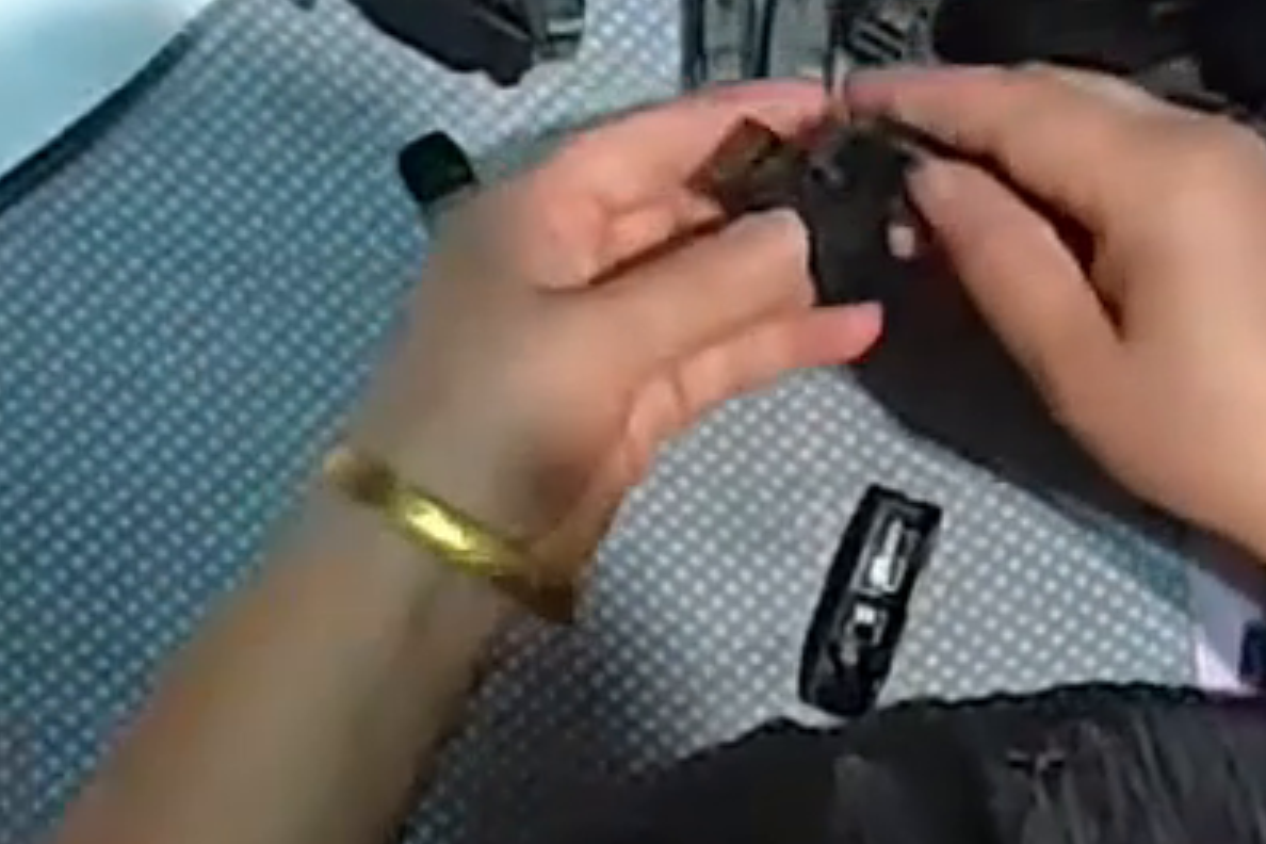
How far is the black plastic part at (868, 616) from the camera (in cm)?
49.9
